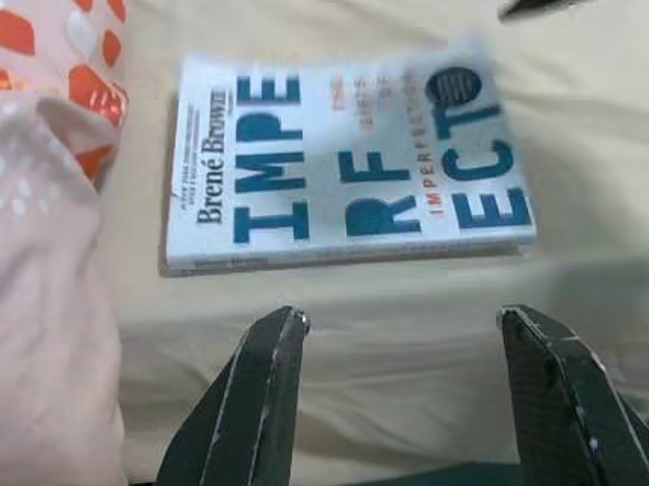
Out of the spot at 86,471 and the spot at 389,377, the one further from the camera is the spot at 389,377.
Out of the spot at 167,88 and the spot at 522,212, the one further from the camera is the spot at 167,88.
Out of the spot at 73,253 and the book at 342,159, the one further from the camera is the book at 342,159.
